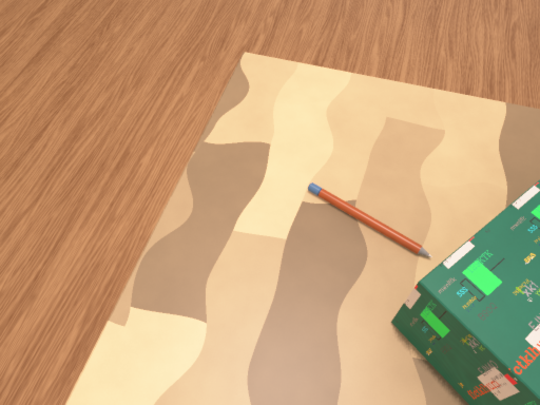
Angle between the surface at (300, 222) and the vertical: 90 degrees
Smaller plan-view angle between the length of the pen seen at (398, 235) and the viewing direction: 54 degrees
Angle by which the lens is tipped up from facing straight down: 34 degrees
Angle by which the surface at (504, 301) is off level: 0 degrees
